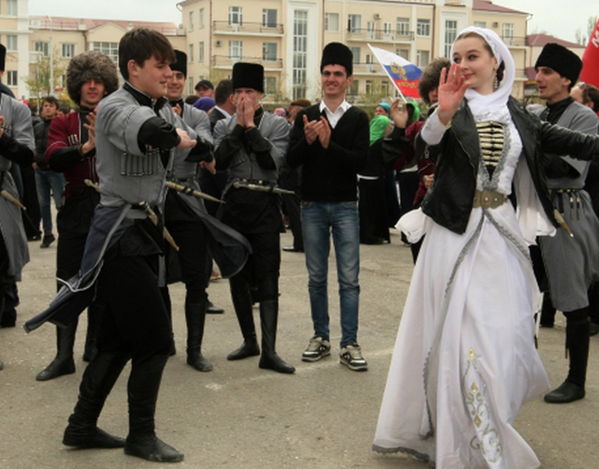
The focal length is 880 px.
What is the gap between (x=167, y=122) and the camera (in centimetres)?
418

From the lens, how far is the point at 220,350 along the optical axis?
6.60 metres

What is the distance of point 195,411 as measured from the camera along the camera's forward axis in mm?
5197

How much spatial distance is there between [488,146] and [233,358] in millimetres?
2784

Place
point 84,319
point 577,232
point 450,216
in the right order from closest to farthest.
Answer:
1. point 450,216
2. point 577,232
3. point 84,319

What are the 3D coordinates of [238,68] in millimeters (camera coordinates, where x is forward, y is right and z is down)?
(6167, -431, -1169)

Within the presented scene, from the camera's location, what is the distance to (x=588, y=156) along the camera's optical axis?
4453mm

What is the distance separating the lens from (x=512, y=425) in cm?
441

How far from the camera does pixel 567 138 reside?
4.50m

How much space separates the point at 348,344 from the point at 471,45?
2513 millimetres

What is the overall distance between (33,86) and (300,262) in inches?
2334

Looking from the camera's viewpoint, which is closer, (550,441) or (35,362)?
(550,441)

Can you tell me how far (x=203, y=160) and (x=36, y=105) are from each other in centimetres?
5803

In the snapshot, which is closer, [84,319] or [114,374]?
[114,374]

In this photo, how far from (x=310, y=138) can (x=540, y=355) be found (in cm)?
244

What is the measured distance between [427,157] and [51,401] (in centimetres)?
270

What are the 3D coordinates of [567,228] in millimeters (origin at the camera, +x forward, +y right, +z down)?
(4781, 1461, -34)

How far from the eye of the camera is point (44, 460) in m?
4.40

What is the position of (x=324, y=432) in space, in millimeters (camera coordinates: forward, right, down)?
(4824, 134, 1082)

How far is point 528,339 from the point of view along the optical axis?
13.9 feet

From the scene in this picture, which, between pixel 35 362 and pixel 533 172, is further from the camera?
pixel 35 362

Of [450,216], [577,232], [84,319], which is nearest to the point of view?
[450,216]

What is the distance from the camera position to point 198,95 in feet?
40.5
